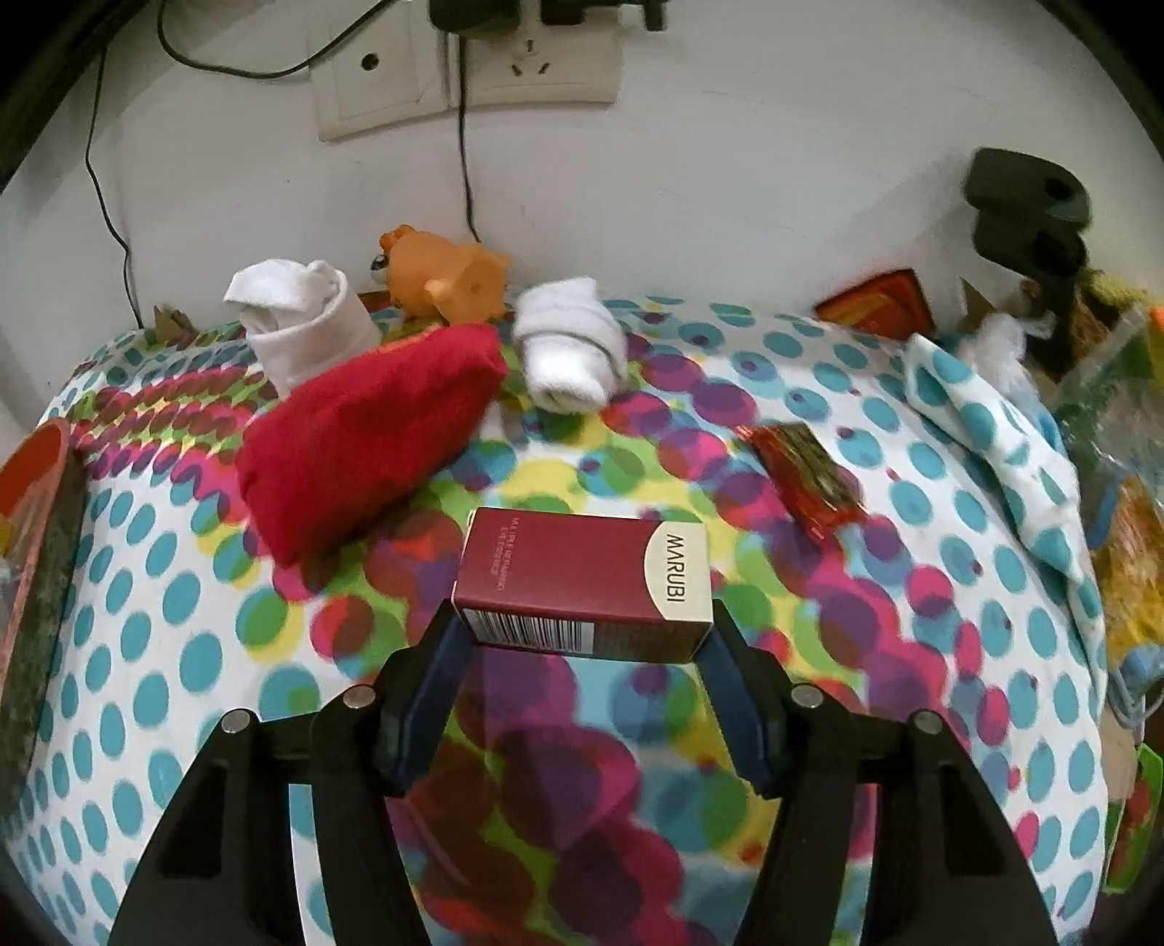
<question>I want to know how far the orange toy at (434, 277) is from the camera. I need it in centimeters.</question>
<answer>Depth: 18.6 centimeters.</answer>
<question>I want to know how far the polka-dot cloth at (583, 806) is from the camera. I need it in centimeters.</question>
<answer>Depth: 9.3 centimeters.</answer>
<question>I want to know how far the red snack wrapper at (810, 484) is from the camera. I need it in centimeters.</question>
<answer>Depth: 13.5 centimeters.</answer>
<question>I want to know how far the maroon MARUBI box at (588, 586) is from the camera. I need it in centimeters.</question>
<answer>Depth: 10.2 centimeters.</answer>
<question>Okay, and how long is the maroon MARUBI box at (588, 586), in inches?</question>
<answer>I'd say 2.4 inches.</answer>
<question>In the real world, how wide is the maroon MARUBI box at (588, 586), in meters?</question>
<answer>Approximately 0.036 meters.</answer>
